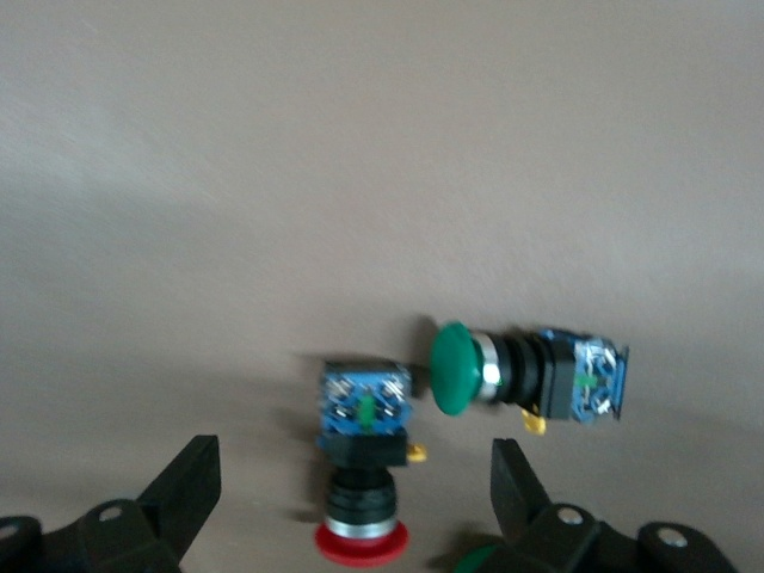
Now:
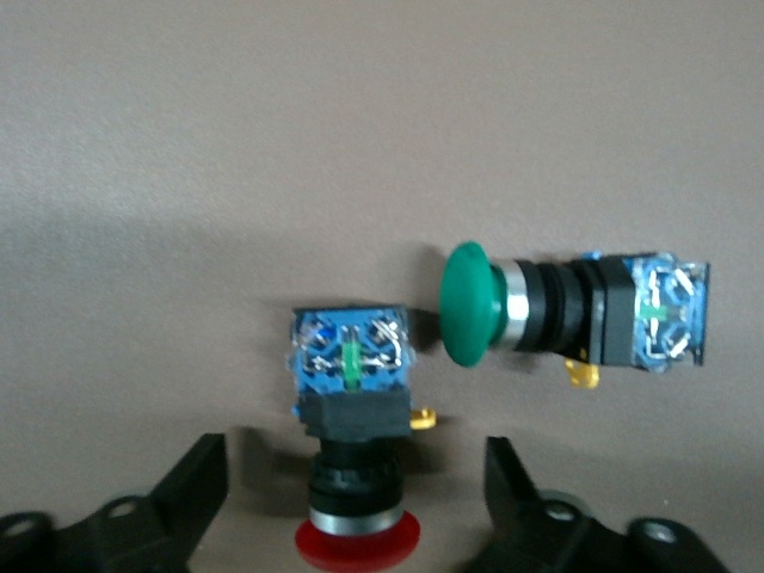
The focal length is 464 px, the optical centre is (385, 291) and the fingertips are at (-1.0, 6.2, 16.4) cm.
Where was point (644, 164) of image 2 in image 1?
[588, 264]
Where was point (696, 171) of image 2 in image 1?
[625, 271]
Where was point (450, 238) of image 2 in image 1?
[440, 311]
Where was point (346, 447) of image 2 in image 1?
[358, 473]
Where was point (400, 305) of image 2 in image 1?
[400, 361]
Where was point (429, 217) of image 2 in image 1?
[424, 294]
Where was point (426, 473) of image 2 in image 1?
[412, 489]
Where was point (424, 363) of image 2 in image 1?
[416, 407]
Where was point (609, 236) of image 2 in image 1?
[558, 319]
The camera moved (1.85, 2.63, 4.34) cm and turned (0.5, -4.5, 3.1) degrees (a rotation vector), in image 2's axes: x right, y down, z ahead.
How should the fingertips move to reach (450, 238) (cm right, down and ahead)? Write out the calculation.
In image 1: (440, 311)
Lens distortion: small
With the camera's turn undone = (440, 311) rotated by (-0.5, 4.5, -3.1) degrees = (479, 311)
Parallax in y = 311 - 238 = 73 px
Pixels from centre = 311 - 291 = 20 px
Depth = (focal length × move down - pixels from centre × move ahead) / parallax = (464 × 2.63 - 20 × 4.34) / 73 = (1220.32 - 86.8) / 73 = 1133.52 / 73 = 15.5 cm
Right of the camera = (x - centre x) × depth / focal length = (450 - 385) × 15.5 / 464 = 2.2 cm
Down from the camera = (y - centre y) × depth / focal length = (238 - 291) × 15.5 / 464 = -1.8 cm
Offset = (right, down, depth) - fingertips = (2.2, -1.8, 15.5) - (-1.0, 6.2, 16.4) = (3.2, -8.0, -0.9) cm
Between the fingers? no
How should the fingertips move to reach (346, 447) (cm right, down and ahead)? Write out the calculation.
In image 1: (358, 473)
Lens distortion: small
With the camera's turn undone = (358, 473) rotated by (-0.5, 4.5, -3.1) degrees = (404, 478)
Parallax in x = 404 - 346 = 58 px
Pixels from centre = 404 - 385 = 19 px
Depth = (focal length × move right - pixels from centre × move ahead) / parallax = (464 × 1.85 - 19 × 4.34) / 58 = (858.4 - 82.46) / 58 = 775.94 / 58 = 13.4 cm
Right of the camera = (x - centre x) × depth / focal length = (346 - 385) × 13.4 / 464 = -1.1 cm
Down from the camera = (y - centre y) × depth / focal length = (447 - 291) × 13.4 / 464 = 4.5 cm
Offset = (right, down, depth) - fingertips = (-1.1, 4.5, 13.4) - (-1.0, 6.2, 16.4) = (-0.1, -1.7, -3.0) cm
Between the fingers? no
